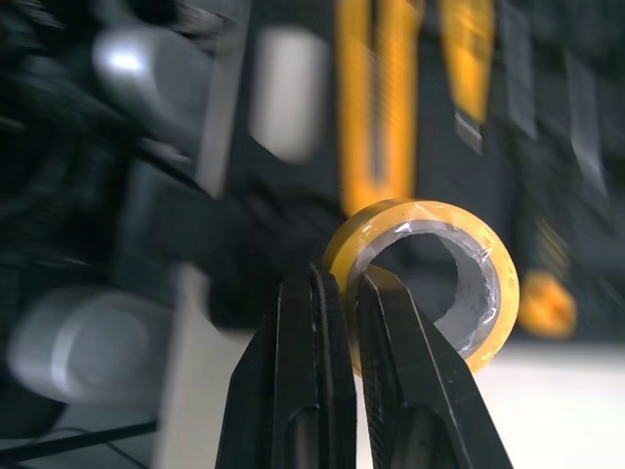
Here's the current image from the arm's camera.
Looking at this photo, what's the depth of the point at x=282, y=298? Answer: 7.6 centimetres
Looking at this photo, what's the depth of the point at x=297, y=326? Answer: 6.8 centimetres
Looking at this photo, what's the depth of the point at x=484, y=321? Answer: 9.4 centimetres
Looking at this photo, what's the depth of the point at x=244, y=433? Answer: 5.5 centimetres
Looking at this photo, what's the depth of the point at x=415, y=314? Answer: 7.2 centimetres
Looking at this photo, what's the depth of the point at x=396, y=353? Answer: 6.3 centimetres
